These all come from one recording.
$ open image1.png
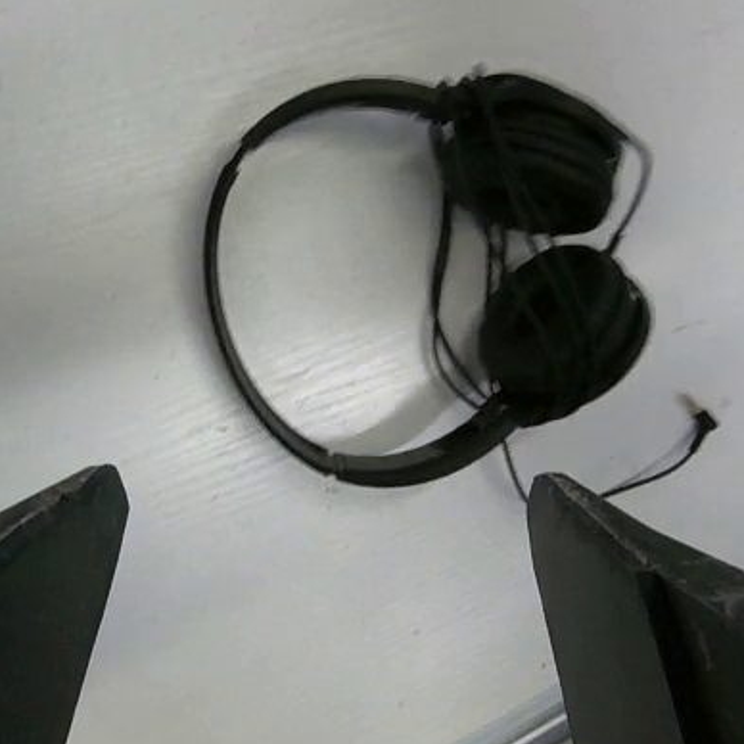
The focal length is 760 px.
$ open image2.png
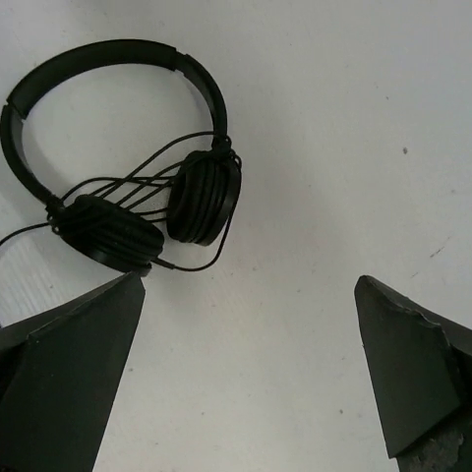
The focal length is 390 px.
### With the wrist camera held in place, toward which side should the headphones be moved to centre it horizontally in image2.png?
right

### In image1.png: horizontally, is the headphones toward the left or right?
right

